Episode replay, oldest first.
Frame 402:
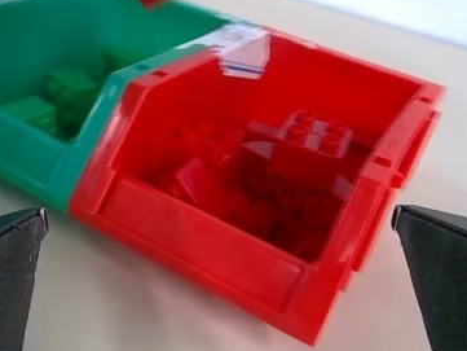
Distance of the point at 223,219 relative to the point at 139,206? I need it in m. 0.045 meters
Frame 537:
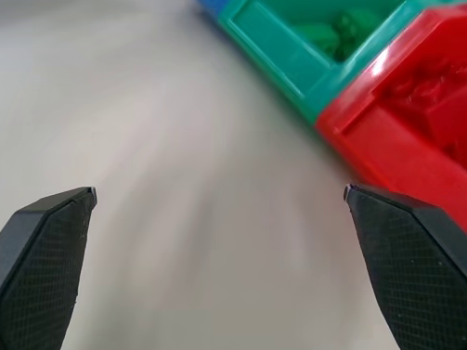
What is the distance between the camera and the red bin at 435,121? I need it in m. 0.161 meters
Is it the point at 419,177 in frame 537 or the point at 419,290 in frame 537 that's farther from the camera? the point at 419,177 in frame 537
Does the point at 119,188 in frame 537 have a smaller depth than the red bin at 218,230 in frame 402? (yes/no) yes
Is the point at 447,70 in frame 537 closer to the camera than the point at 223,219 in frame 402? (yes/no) yes
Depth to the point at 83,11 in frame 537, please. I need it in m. 0.315 meters
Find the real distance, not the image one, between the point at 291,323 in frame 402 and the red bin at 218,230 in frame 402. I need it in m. 0.047 meters
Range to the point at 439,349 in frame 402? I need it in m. 0.088 meters
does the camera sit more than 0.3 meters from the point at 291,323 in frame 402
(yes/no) no
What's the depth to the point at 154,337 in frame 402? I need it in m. 0.202 meters
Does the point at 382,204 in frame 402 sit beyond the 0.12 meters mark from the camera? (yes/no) yes
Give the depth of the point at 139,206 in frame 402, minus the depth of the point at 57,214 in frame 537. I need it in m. 0.146 meters
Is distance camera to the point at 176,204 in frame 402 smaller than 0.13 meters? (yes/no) no
